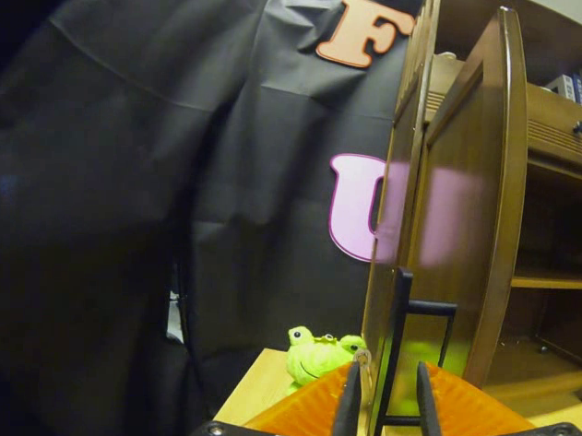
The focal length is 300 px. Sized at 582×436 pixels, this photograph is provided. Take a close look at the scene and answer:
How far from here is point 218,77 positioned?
0.550m

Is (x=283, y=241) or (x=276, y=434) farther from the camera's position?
(x=283, y=241)

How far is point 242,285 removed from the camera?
598mm

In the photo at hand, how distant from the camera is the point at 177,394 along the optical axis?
1.685 feet

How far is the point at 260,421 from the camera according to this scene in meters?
0.078

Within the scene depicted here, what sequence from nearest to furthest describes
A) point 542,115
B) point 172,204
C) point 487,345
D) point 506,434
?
point 506,434 < point 487,345 < point 542,115 < point 172,204

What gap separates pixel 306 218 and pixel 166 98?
41.3cm

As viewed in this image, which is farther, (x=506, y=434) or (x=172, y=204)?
(x=172, y=204)

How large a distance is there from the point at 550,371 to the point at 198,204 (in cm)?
78.1

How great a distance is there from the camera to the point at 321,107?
619mm

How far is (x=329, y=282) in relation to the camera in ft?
2.059

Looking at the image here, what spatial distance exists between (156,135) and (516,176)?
55.7 centimetres

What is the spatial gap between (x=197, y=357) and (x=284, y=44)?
811 millimetres

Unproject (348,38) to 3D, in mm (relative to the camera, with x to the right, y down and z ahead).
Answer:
(96, -510, 605)

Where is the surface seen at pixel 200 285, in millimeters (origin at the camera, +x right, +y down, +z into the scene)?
(-189, 144, 562)

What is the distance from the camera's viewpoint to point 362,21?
60.3cm

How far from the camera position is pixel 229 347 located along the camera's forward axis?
0.584 meters

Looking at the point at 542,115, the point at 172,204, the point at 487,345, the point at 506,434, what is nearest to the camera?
the point at 506,434

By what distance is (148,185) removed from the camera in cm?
49.6

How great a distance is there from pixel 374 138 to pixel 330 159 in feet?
0.363

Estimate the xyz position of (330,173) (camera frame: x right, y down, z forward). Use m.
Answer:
(0.082, -0.107, 0.620)

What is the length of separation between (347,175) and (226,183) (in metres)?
0.251

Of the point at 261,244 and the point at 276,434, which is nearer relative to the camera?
the point at 276,434
